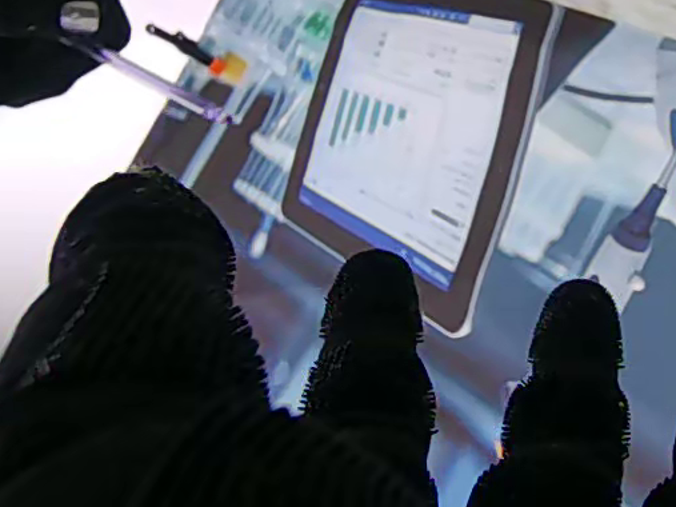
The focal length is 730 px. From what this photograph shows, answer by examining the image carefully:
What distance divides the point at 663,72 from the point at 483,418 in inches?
14.29

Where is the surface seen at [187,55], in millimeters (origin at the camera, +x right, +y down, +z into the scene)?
(-210, -290, 1123)

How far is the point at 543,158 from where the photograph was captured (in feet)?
2.306

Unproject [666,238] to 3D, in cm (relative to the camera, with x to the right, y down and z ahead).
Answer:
(27.8, -1.1, 58.2)

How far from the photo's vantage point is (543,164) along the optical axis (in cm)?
70.1

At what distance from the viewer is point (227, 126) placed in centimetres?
112.3

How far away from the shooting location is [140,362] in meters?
0.079

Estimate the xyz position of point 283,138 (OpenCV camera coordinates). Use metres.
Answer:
(-0.068, -0.157, 1.021)

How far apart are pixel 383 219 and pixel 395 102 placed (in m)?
0.150

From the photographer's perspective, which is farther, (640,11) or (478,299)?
(478,299)

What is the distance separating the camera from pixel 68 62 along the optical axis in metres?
0.389

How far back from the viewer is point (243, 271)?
100.3 cm

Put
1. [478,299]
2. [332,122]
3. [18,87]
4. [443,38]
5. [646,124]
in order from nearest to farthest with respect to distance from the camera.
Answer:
[18,87] → [646,124] → [478,299] → [443,38] → [332,122]

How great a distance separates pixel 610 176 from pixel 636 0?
0.597 feet

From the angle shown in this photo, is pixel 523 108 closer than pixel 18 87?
No

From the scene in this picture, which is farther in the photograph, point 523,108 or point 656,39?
point 523,108

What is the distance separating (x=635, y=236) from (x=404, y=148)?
12.78 inches

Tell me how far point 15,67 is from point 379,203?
20.27 inches

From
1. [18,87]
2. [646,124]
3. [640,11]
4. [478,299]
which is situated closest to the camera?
[18,87]

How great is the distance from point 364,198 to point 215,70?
1.242 feet

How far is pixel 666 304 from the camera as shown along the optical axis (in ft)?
1.866

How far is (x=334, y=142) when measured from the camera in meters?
0.945

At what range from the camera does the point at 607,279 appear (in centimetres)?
61.5
